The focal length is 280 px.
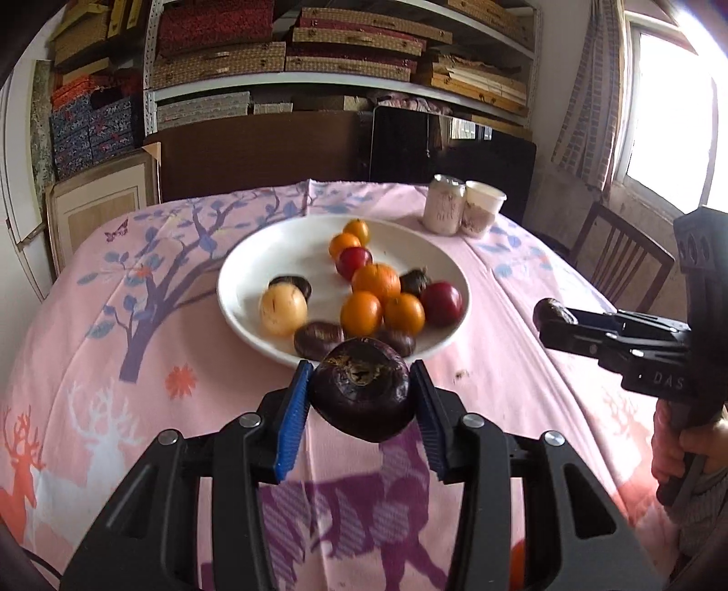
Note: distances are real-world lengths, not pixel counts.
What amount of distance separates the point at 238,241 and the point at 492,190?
1.405 ft

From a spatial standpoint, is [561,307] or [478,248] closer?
[561,307]

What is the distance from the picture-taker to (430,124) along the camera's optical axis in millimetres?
988

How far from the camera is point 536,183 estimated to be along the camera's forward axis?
51.81 inches

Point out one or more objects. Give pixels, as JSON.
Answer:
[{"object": "wooden chair", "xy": [624, 259]}]

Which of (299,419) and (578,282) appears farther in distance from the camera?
(578,282)

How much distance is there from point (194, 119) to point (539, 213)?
5.984 feet

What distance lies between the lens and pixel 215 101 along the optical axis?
0.791 metres

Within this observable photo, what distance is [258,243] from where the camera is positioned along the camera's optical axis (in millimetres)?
314

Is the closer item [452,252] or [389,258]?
[389,258]

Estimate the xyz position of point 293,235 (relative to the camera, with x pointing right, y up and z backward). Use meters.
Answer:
(-0.087, 0.082, -0.347)

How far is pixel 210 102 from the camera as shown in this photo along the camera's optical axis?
0.783 metres

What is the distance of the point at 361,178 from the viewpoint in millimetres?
1134

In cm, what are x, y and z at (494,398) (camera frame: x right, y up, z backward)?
(11.7, -8.7, -21.5)

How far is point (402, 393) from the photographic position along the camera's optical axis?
99mm

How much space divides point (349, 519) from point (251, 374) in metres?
0.135

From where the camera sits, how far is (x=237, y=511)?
0.137 ft

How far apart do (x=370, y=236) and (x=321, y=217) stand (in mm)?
71
